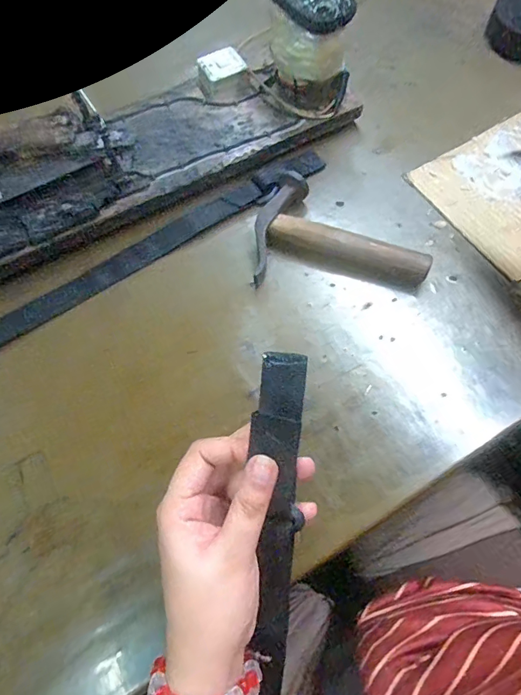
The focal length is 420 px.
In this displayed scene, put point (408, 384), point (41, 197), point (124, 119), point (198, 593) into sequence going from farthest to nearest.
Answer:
point (124, 119), point (41, 197), point (408, 384), point (198, 593)

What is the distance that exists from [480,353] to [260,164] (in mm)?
284

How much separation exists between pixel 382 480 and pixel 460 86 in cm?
46.8

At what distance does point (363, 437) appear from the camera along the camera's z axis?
34.2 centimetres

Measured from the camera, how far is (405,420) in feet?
1.142

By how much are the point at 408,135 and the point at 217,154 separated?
0.218m

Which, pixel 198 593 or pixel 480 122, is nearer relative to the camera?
pixel 198 593

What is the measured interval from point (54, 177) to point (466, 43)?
517 millimetres

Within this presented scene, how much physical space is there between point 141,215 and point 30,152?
0.369ft

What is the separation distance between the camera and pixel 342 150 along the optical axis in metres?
0.472

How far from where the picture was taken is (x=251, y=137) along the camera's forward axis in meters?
0.449

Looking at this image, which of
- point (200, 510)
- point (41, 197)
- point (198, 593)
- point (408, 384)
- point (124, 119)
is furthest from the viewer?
point (124, 119)

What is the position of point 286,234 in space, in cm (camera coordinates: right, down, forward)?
(2.5, -10.9, 40.9)

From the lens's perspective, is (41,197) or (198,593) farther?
(41,197)

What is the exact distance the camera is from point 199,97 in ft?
1.571

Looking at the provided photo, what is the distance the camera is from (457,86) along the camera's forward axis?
502 millimetres

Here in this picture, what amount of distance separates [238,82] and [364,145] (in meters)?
0.157

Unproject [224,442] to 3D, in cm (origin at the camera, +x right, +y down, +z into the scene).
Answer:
(-2.0, 5.3, 23.7)

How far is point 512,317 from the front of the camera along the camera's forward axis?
1.256ft

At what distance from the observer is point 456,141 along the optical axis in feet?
1.518

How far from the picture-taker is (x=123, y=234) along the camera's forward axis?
422 millimetres

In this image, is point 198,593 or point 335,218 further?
point 335,218

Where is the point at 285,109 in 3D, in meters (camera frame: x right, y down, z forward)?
(0.027, -0.259, 0.461)
